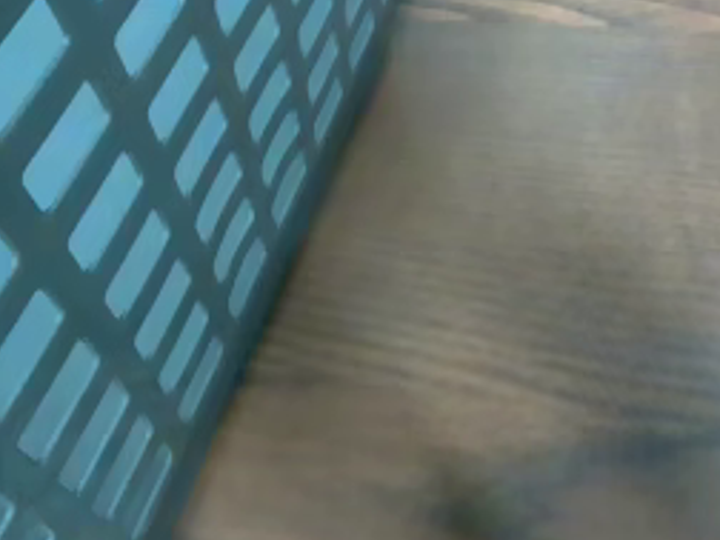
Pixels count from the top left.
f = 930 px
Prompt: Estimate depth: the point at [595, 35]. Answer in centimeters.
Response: 39.2 centimeters

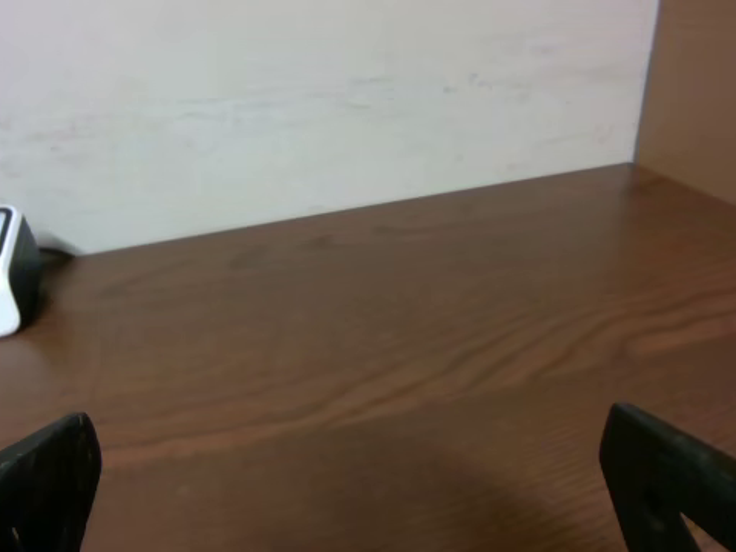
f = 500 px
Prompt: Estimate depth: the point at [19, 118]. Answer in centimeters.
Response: 49.0 centimeters

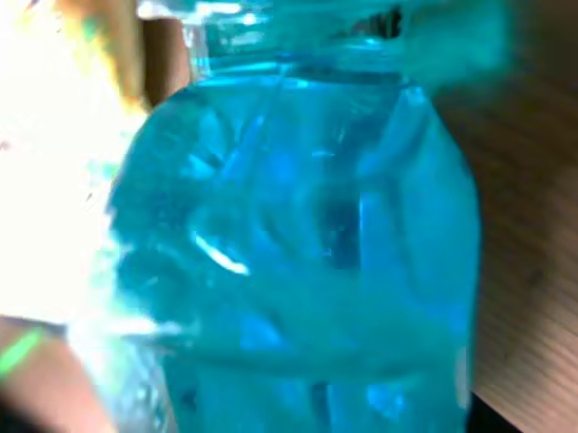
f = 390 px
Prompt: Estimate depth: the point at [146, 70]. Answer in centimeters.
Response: 10.0 centimeters

